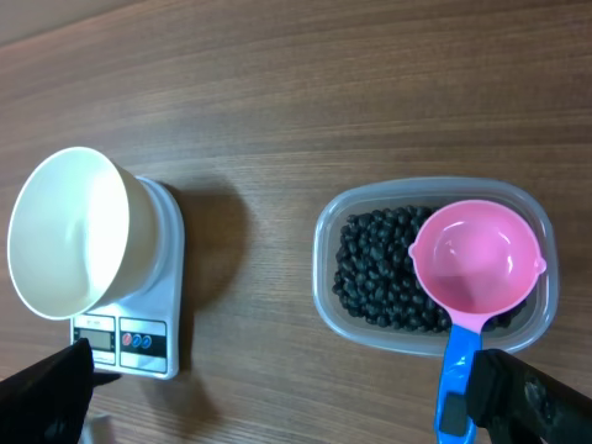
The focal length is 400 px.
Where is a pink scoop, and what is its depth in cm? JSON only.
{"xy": [476, 248], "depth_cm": 26.4}
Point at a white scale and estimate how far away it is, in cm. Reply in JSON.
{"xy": [127, 328], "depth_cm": 43.7}
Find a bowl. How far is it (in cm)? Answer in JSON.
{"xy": [432, 191], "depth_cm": 28.2}
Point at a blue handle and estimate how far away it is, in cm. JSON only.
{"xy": [465, 344], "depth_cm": 25.0}
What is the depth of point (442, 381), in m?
0.255
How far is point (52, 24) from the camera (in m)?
0.597
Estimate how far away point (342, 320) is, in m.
0.299
